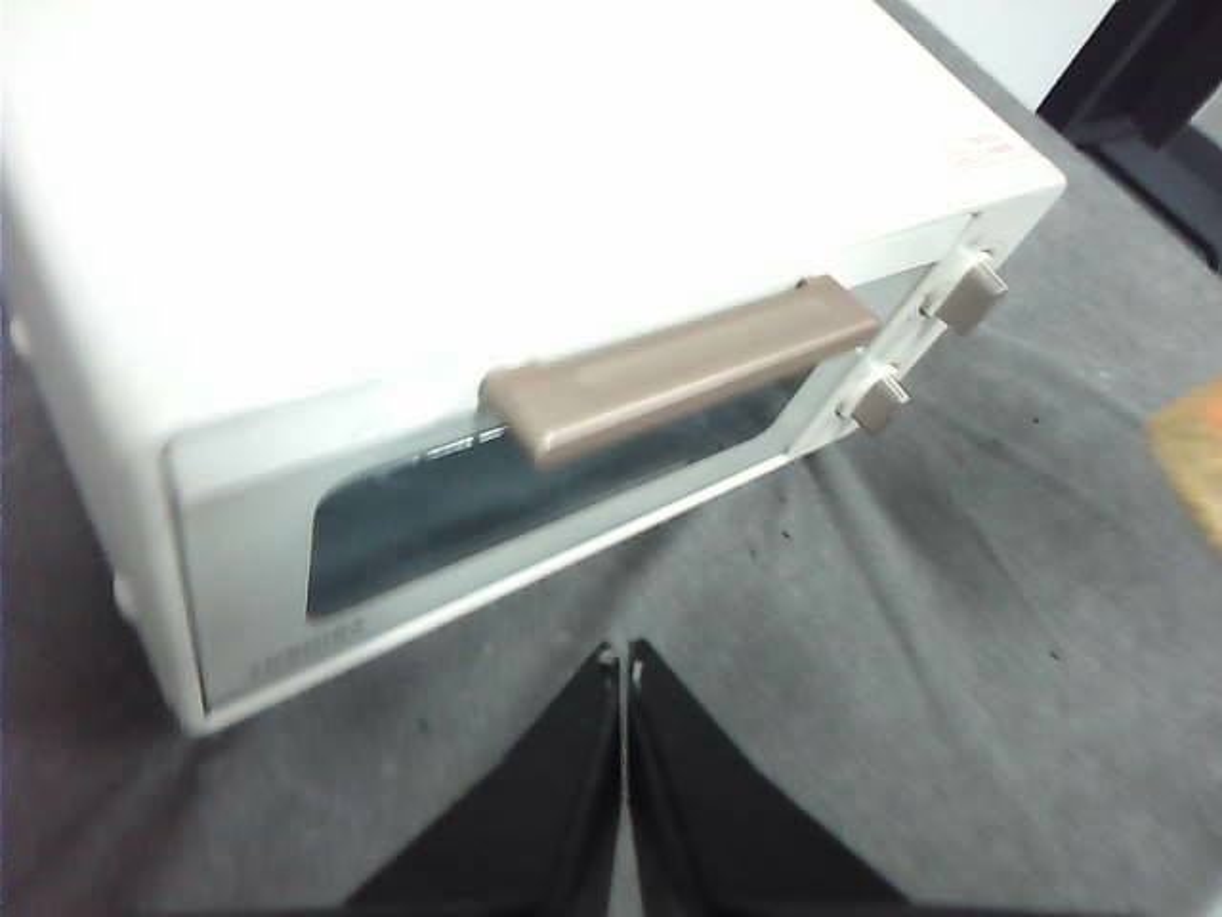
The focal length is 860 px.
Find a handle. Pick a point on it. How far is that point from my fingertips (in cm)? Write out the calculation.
Where the fingertips would meet: at (624, 634), depth ≈ 13.3 cm
Handle: at (680, 369), depth ≈ 24.2 cm
Forward = object depth - fingertip depth = 24.2 - 13.3 = 10.9 cm
Right of the fingertips ≈ 1.6 cm
Down from the fingertips ≈ -5.2 cm
Straight-line distance = √(forward² + right² + down²) = √(10.9² + 1.6² + (-5.2)²) = 12.2 cm
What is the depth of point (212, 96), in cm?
22.7
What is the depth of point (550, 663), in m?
0.39
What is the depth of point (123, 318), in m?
0.18
